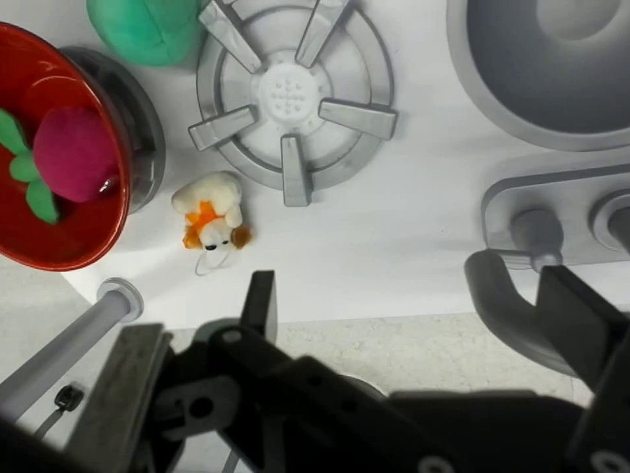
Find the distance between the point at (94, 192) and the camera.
0.329 m

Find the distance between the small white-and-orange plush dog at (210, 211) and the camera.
0.340 m

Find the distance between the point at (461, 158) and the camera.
0.306 m

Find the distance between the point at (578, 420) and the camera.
0.085 m

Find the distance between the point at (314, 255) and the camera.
0.362 m

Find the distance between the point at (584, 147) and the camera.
0.281 m

